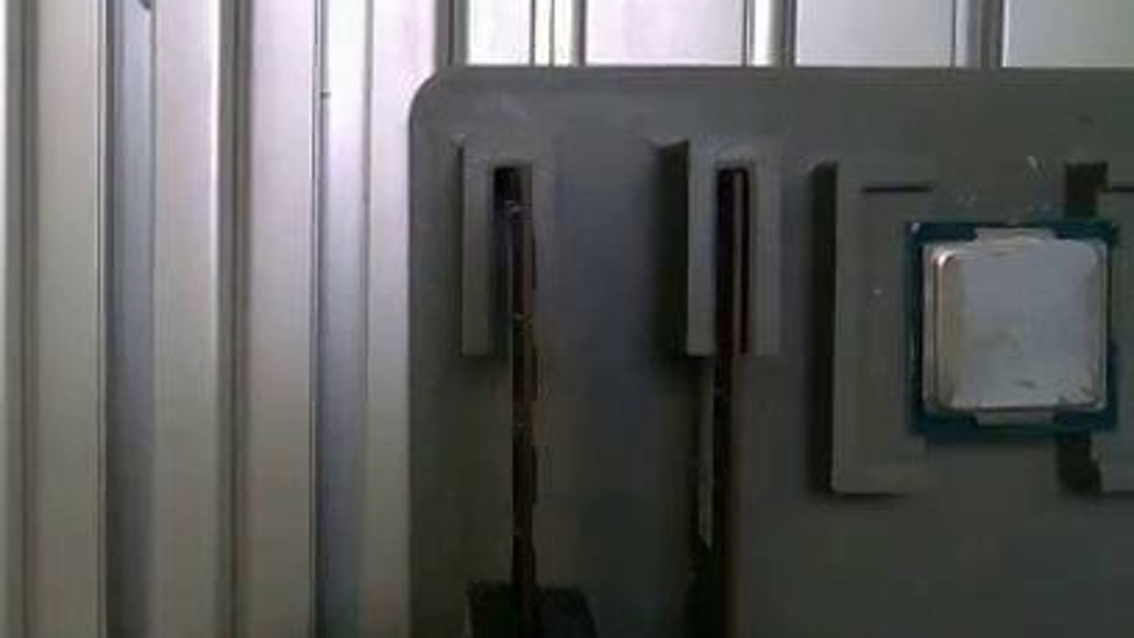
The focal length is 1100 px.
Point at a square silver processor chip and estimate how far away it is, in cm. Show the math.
Position in the image: (1015, 302)
Opposite edges: (1016, 229), (1016, 419)
Apparent span = 419 − 229 = 190 px
True span ≈ 3.3 cm
Distance from the camera = focal length × true span / apparent span = 1100 × 3.3 / 190 = 19.1 cm
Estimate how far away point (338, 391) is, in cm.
20.5
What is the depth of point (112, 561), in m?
0.206
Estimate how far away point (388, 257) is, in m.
0.203
